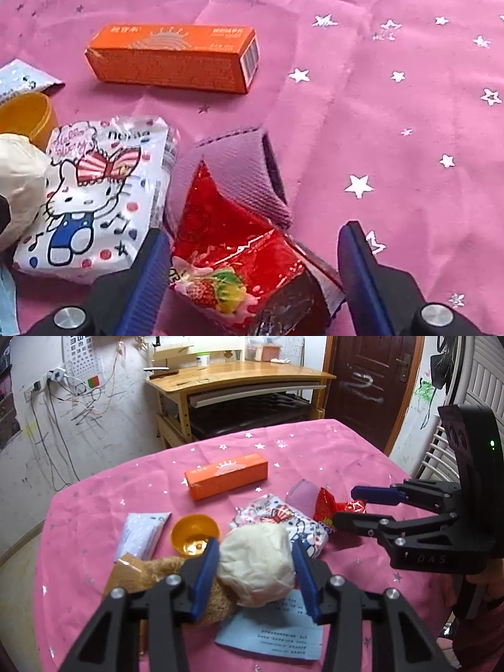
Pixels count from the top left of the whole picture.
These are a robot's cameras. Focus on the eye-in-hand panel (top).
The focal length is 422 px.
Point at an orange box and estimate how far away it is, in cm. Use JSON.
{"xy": [173, 60], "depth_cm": 20.6}
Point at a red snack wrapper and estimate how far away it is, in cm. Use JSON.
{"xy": [249, 276], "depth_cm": 11.7}
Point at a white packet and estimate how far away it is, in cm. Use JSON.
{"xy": [2, 88], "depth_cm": 22.1}
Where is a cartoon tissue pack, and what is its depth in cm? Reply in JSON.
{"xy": [98, 208], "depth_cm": 14.7}
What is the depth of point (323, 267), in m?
0.12
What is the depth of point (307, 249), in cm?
13.3
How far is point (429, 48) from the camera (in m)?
0.21
